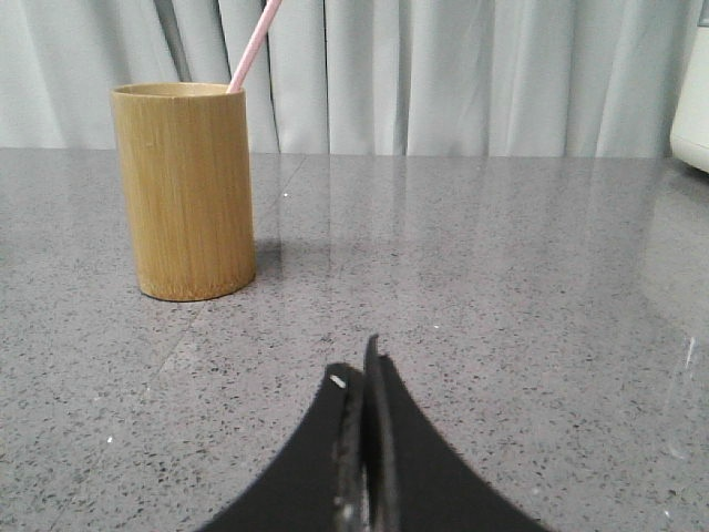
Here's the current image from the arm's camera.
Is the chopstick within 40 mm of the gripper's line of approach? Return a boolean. False
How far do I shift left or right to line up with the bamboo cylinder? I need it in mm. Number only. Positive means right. -105
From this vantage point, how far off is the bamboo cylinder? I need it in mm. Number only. 332
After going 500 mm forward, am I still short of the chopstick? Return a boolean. False
